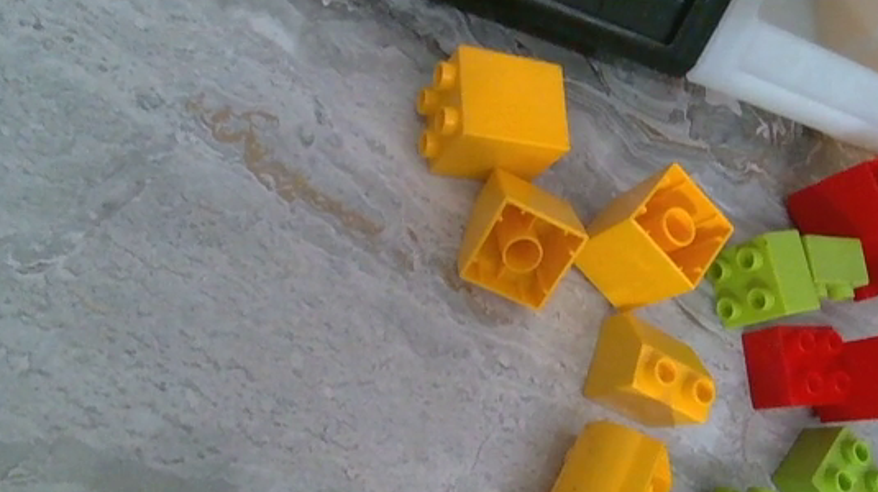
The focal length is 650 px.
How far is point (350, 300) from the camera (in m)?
0.20
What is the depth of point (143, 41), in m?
0.20
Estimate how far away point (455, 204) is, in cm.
22.7
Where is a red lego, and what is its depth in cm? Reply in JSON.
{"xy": [793, 361], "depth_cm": 24.8}
